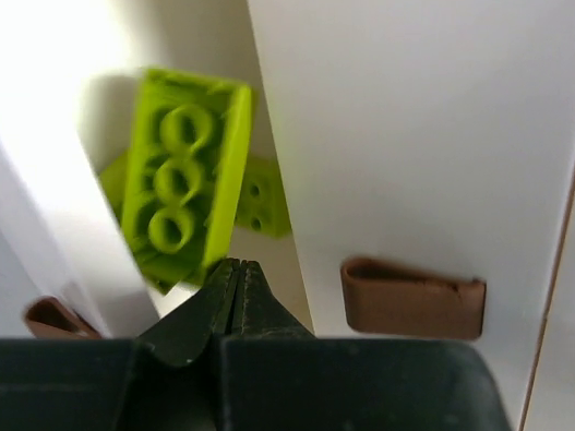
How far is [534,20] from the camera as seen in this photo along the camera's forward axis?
2.90 inches

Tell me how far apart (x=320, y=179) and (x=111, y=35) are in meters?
0.10

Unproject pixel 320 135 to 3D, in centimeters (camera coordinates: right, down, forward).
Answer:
(0.8, -2.1, 11.4)

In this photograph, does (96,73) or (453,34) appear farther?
(96,73)

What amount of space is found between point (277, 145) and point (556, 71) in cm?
7.0

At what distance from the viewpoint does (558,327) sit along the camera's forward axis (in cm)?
10.0

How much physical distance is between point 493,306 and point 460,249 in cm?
1.7

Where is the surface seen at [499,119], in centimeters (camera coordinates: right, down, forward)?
(4.0, -1.8, 8.5)

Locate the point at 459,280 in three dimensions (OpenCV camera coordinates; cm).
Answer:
(4.3, 1.6, 11.0)

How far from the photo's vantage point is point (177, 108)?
129mm

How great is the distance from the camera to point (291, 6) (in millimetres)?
101

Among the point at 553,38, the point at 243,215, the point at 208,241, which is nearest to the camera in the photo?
the point at 553,38

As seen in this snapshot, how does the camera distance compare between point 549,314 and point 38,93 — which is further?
point 549,314

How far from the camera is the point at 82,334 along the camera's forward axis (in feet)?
0.39

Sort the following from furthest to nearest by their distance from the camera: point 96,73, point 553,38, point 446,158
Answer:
point 96,73, point 446,158, point 553,38

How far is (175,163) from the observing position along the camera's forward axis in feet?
0.43

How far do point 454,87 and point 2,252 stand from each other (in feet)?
0.51

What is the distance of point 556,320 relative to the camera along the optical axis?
3.90 inches

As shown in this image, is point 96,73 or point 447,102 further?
point 96,73

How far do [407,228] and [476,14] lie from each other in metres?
0.05

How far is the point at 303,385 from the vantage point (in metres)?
0.03

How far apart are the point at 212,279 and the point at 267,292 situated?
0.062 ft

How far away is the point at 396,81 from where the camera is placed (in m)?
0.09
